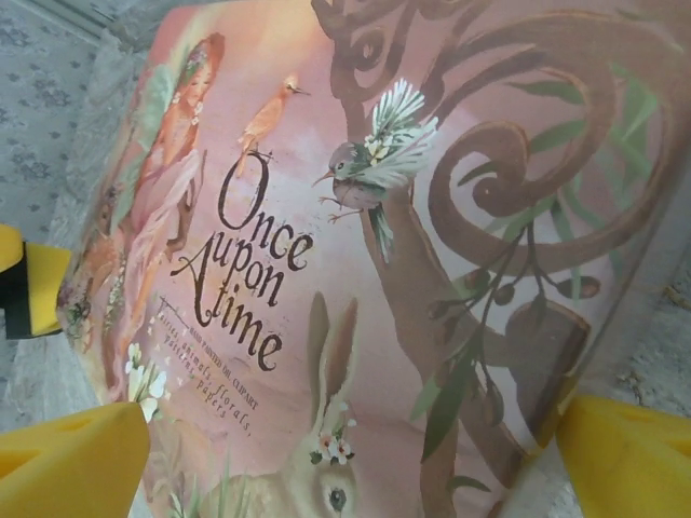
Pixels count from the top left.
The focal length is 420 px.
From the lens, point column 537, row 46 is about 3.2 inches away.
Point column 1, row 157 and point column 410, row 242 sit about 28.2 inches from each other.
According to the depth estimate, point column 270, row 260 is 4.5 inches from the camera.
